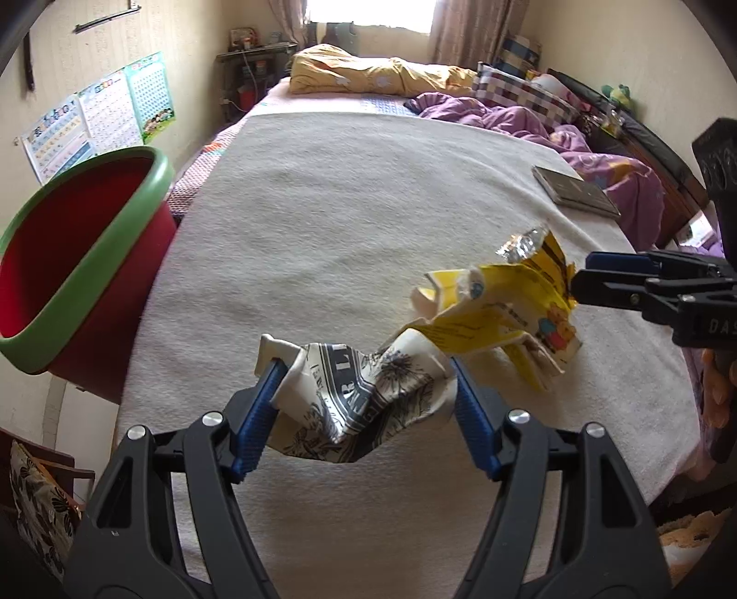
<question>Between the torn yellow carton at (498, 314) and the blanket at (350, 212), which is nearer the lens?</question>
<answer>The torn yellow carton</answer>
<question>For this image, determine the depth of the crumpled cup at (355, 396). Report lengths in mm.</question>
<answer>92 millimetres</answer>
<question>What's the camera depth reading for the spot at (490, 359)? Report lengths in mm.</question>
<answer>155 millimetres</answer>
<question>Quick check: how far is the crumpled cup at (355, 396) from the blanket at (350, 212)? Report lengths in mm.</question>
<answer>158 millimetres</answer>
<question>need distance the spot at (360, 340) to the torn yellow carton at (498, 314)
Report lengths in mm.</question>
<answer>75 millimetres</answer>
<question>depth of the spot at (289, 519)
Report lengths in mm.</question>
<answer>96 millimetres</answer>
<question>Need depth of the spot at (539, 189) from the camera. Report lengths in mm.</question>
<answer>284 millimetres</answer>
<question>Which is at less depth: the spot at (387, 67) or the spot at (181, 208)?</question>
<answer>The spot at (181, 208)</answer>
